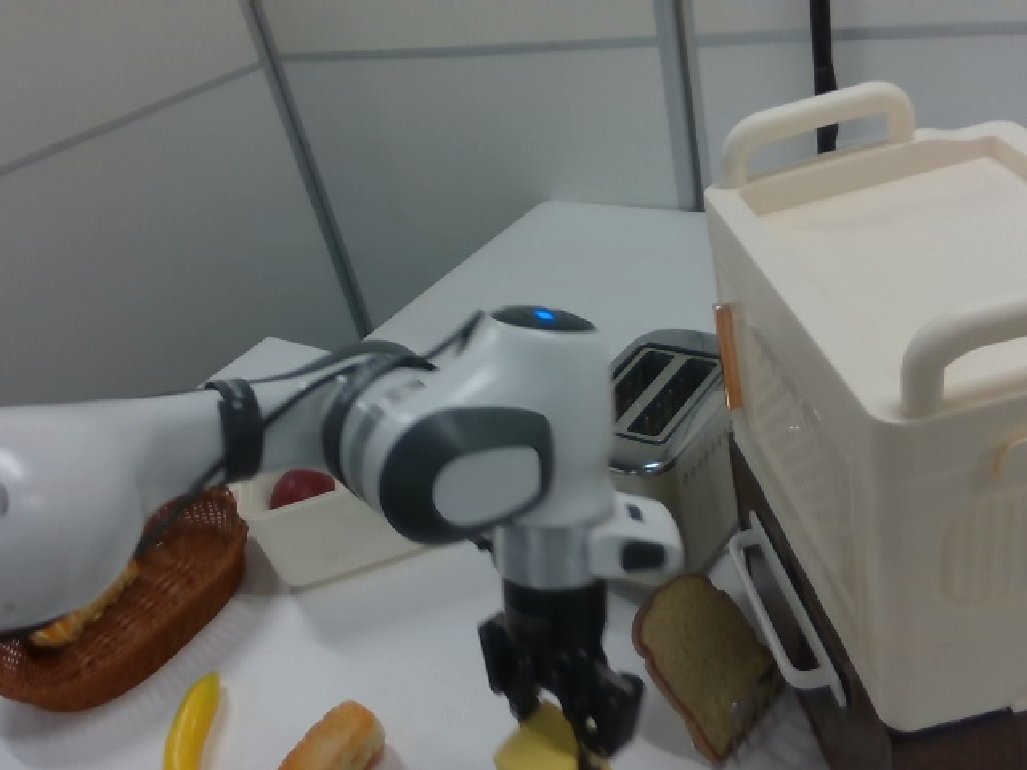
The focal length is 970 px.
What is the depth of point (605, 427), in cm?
62.2
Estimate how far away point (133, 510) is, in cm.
49.7
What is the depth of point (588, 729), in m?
0.70
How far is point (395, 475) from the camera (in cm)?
55.7
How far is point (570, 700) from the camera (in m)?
0.69
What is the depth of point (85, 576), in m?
0.47
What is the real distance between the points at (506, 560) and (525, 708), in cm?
16.2
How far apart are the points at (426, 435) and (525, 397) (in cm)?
6.9
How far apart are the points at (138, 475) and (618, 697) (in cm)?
34.9
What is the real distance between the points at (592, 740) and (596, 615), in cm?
9.9
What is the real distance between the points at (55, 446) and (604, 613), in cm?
37.8
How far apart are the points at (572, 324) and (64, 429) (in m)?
0.29
